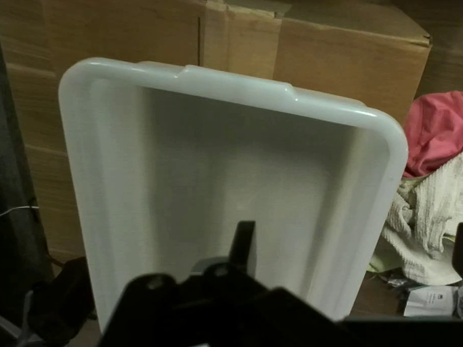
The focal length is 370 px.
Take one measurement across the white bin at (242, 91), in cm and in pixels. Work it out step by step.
True span ≈ 27.1 cm
Opposite edges: (76, 194), (399, 180)
Apparent span = sqrt((399 - 76)^2 + (194 - 180)^2) = 323 px
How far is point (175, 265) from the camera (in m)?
0.463
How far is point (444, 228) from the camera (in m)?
0.600
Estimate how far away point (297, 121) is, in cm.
35.0
